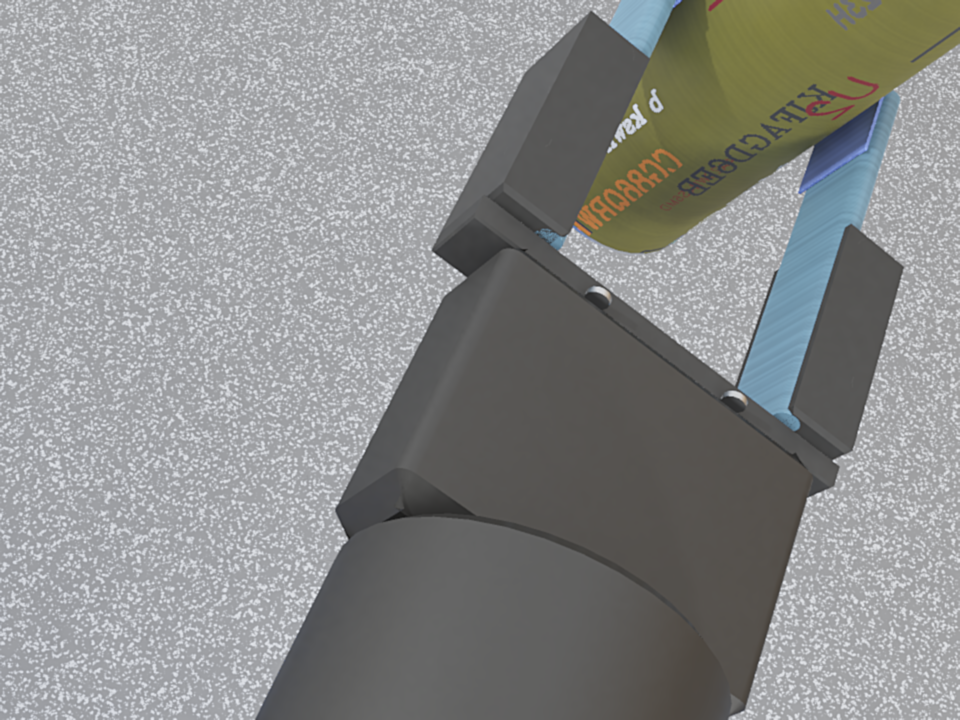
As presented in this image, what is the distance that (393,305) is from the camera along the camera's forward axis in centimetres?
164.8

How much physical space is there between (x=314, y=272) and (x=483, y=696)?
1.450 m

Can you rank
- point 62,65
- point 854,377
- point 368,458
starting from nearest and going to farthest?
point 368,458, point 854,377, point 62,65

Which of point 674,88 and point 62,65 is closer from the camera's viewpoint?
point 674,88

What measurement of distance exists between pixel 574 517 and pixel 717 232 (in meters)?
1.508

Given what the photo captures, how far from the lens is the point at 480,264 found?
0.302 m

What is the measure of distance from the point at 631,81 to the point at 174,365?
4.265 ft

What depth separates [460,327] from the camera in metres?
0.280

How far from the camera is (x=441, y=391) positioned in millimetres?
269

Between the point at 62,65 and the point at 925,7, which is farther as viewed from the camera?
the point at 62,65

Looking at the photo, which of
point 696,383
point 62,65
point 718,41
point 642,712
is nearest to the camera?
point 642,712

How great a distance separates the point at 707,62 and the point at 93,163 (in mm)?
1443

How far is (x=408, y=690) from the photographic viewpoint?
0.230 metres

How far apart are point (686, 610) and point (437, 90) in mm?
1591

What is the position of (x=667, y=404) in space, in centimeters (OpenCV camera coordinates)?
(3.4, 0.8, 29.3)

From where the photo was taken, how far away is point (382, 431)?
0.281 metres

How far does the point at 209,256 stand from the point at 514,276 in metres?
1.406

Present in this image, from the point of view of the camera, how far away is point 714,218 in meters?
1.762

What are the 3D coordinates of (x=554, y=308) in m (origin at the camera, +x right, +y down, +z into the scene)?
(0.013, -0.009, 0.287)

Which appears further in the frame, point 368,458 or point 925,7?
point 925,7

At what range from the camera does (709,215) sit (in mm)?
399

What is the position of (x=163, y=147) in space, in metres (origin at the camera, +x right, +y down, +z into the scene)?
(-0.341, -0.229, 1.736)

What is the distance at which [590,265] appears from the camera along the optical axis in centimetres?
170.6
